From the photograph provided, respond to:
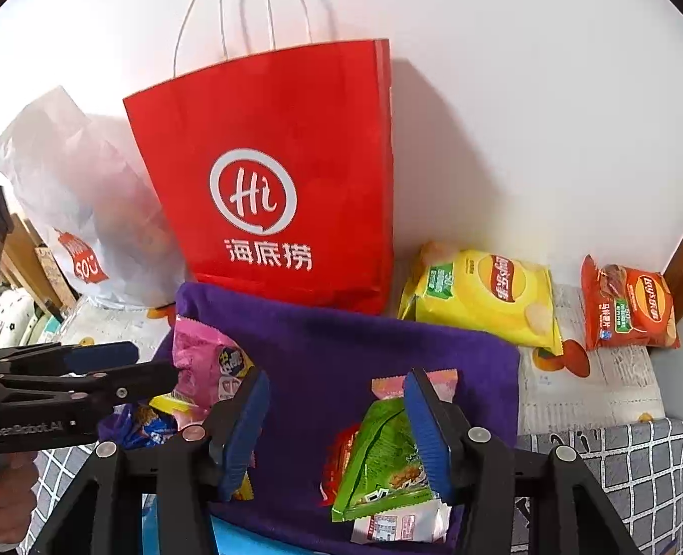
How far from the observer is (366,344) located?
292mm

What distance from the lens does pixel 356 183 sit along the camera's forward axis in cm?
21.8

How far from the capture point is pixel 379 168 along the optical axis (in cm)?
20.4

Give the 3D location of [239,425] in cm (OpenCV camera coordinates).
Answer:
(-2.9, 4.2, 7.7)

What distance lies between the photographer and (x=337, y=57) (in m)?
0.15

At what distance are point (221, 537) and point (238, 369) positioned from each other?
0.14 m

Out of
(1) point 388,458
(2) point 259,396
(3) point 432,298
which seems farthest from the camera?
(3) point 432,298

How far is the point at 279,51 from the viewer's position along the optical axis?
0.519 feet

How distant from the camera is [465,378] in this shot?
10.01 inches

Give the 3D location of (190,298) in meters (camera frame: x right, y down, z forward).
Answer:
(-0.172, 0.022, 0.324)

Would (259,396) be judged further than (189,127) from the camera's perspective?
No

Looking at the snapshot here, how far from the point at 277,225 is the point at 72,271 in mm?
339

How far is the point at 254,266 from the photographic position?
1.010ft

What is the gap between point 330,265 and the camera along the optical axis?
279mm

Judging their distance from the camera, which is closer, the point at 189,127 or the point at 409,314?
the point at 189,127

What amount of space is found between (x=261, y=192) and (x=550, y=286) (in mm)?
333

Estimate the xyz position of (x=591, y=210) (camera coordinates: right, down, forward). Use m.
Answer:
(0.304, -0.087, 0.279)

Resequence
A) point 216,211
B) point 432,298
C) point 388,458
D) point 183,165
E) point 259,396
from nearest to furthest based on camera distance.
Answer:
point 259,396 → point 388,458 → point 183,165 → point 216,211 → point 432,298

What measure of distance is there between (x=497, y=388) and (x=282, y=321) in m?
0.22

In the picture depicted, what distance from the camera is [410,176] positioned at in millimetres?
318

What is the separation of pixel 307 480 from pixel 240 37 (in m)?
0.41

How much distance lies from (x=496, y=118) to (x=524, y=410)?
282mm

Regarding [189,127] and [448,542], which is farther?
[189,127]
